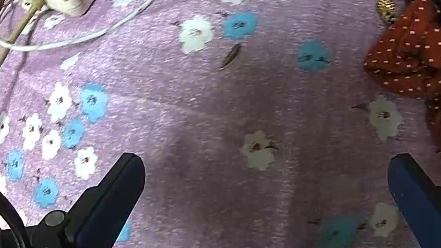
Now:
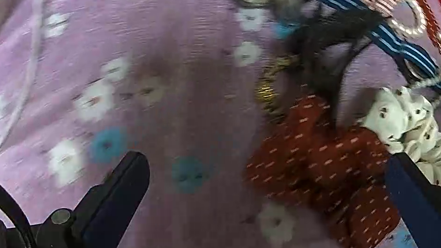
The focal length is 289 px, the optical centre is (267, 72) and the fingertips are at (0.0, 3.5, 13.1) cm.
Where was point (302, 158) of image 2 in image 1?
[417, 45]
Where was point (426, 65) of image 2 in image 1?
out of view
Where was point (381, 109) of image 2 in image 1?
out of view
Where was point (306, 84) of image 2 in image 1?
out of view
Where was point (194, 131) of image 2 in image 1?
[321, 24]
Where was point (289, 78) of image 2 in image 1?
[406, 0]
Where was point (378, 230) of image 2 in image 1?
out of view
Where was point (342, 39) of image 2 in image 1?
out of view
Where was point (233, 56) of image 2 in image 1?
out of view
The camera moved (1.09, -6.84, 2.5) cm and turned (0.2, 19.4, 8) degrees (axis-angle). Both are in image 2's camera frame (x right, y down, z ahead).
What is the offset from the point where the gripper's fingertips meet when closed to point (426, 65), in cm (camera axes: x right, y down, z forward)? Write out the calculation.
In image 1: out of view, so can't triangulate
Depth by eye ≈ 23.3 cm
Right of the camera ≈ 14.4 cm
Down from the camera ≈ -0.7 cm
From the fingertips = (right, down, depth) − fingertips = (14.4, -0.7, 23.3) − (0.0, 3.5, 13.1) = (14.4, -4.2, 10.2) cm
Between the fingers? no
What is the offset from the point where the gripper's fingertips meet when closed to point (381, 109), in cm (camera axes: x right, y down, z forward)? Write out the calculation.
In image 1: out of view, so can't triangulate
Depth by eye ≈ 17.3 cm
Right of the camera ≈ 7.3 cm
Down from the camera ≈ 2.4 cm
From the fingertips = (right, down, depth) − fingertips = (7.3, 2.4, 17.3) − (0.0, 3.5, 13.1) = (7.3, -1.1, 4.2) cm
Between the fingers? no
